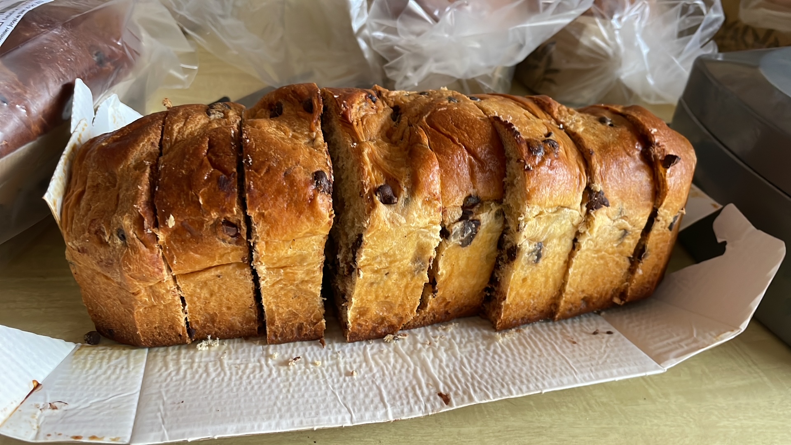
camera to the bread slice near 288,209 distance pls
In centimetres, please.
About 22.2 centimetres.
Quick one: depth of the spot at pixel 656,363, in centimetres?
About 25.8 centimetres.
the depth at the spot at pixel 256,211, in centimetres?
About 21.9 centimetres.
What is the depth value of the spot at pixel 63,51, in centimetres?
About 27.9 centimetres.
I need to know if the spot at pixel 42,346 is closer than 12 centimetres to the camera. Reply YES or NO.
NO.
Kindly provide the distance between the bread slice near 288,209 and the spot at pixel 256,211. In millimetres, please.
About 11 millimetres.
